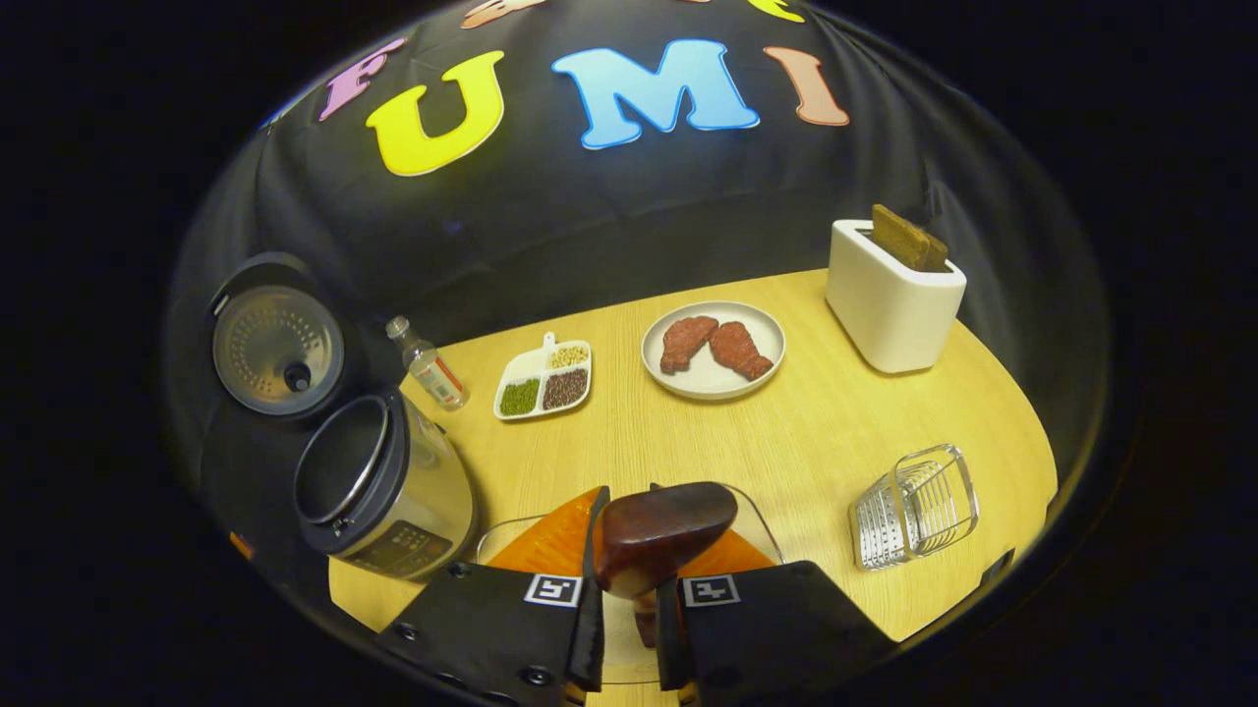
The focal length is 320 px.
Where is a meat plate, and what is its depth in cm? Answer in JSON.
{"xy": [710, 381], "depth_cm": 38.1}
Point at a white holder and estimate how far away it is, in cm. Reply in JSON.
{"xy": [892, 302], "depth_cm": 25.4}
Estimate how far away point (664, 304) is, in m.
0.563
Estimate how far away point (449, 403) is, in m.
0.459
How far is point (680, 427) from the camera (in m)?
0.346
